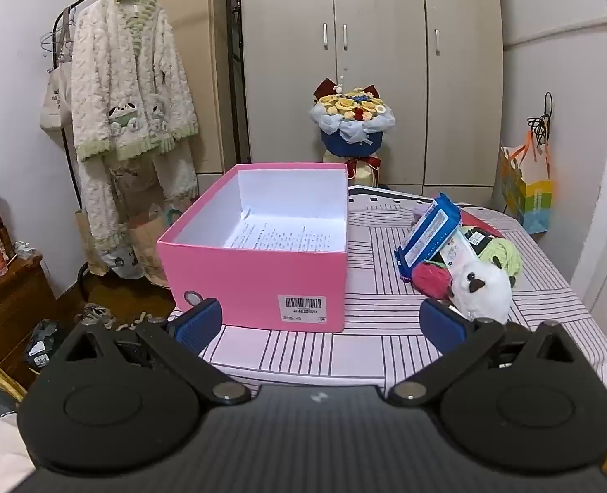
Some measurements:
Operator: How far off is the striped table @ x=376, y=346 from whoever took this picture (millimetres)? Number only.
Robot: 318
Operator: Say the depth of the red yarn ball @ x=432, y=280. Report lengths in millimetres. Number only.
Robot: 368
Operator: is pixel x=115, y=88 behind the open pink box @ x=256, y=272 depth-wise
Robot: yes
